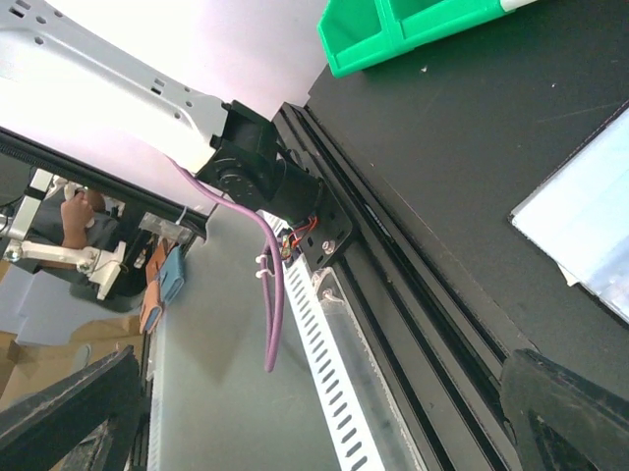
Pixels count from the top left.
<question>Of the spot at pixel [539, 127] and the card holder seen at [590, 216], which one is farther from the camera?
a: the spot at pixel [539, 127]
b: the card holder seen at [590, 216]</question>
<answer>a</answer>
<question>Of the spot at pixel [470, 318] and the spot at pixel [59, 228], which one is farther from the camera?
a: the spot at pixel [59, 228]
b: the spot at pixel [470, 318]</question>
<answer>a</answer>
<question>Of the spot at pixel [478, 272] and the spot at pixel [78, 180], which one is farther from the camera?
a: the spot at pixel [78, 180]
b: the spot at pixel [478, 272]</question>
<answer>a</answer>
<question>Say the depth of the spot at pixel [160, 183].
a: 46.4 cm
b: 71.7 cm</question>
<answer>b</answer>
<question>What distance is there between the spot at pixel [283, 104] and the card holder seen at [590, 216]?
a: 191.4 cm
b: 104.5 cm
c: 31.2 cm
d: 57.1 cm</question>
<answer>d</answer>
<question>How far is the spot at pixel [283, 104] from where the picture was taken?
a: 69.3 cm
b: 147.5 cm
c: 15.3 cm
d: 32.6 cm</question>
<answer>a</answer>
